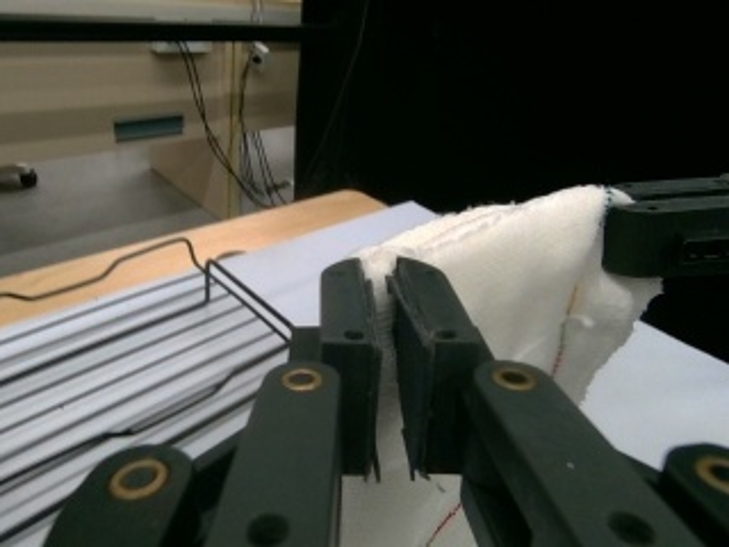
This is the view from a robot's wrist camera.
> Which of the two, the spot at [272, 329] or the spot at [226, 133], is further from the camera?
The spot at [226, 133].
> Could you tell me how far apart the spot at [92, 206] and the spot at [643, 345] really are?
About 177cm.
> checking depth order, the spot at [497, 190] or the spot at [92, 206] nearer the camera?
The spot at [497, 190].
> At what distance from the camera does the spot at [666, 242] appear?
About 16cm.
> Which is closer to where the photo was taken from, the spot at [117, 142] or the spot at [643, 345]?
The spot at [643, 345].
